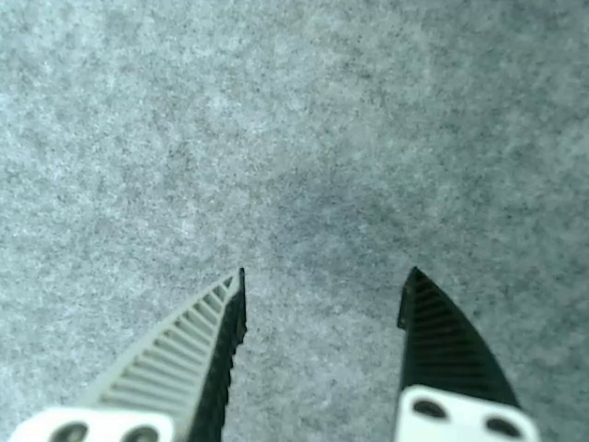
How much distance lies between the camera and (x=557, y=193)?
5.38 inches

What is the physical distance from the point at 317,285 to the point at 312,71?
0.237 ft

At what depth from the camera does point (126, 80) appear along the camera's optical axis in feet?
0.450

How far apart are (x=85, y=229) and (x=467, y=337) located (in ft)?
0.421

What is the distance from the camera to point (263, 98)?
135mm

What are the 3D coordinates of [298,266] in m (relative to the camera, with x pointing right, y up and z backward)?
(0.002, -0.016, -0.146)

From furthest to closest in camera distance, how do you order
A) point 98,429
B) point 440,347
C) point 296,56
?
point 296,56
point 440,347
point 98,429

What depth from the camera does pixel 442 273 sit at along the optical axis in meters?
0.143

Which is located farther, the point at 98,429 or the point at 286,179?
the point at 286,179

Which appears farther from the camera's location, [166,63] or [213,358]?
[166,63]

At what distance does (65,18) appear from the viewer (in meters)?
0.135

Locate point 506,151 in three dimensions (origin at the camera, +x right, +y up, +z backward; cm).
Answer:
(6.9, 2.2, -13.5)

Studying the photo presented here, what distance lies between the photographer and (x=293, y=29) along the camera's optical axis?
13.3cm

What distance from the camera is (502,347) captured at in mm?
147

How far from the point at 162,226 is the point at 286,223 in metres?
0.044

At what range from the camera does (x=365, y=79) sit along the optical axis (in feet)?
0.439

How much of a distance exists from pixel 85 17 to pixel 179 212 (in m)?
0.069

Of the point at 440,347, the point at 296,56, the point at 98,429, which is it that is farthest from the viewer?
the point at 296,56

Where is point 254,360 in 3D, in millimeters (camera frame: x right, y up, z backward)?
(-14, -52, -155)

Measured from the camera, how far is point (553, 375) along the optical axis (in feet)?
0.487

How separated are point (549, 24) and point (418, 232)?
7.6 centimetres
